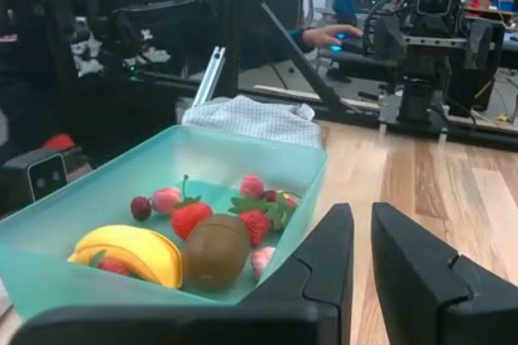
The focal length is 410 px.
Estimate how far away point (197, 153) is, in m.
0.49
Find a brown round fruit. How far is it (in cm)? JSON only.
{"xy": [215, 248], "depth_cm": 31.8}
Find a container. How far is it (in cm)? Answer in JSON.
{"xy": [30, 240], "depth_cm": 29.6}
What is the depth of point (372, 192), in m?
0.52
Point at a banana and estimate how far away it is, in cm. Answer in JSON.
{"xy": [134, 245], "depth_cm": 32.4}
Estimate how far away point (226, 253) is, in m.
0.32
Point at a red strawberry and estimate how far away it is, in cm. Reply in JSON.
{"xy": [187, 215], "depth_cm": 37.2}
